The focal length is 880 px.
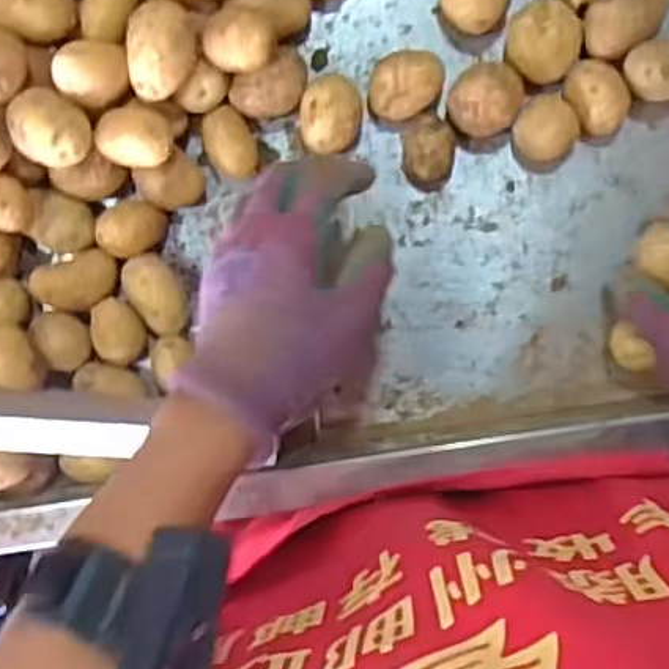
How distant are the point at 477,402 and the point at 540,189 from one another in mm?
133

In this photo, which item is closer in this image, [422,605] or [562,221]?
[422,605]

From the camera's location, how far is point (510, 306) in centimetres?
54.5

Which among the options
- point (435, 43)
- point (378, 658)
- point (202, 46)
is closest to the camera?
point (378, 658)

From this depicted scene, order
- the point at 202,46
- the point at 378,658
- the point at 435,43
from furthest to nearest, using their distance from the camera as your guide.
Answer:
1. the point at 435,43
2. the point at 202,46
3. the point at 378,658

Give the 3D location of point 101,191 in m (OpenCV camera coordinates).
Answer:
(-0.140, -0.086, 0.519)

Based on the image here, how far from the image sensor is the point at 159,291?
520 mm

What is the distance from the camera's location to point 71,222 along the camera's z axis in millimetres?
516

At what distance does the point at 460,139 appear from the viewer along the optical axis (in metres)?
0.543

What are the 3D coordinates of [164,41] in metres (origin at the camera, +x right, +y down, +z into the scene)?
(-0.091, -0.157, 0.466)

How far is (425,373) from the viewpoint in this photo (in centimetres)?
55.1

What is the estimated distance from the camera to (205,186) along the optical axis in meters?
0.543

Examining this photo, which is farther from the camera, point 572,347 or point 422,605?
point 572,347

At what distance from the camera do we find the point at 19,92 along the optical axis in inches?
18.82

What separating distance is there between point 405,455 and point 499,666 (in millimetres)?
252

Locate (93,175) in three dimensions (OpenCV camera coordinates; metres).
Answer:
(-0.143, -0.094, 0.511)

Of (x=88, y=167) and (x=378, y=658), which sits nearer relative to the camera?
(x=378, y=658)

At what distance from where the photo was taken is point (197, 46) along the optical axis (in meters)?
0.486

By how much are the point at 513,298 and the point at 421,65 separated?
5.81 inches

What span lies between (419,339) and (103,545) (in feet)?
0.871

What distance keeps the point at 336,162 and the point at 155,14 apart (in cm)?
13.5

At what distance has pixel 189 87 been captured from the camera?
49.5 centimetres

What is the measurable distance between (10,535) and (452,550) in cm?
28.8
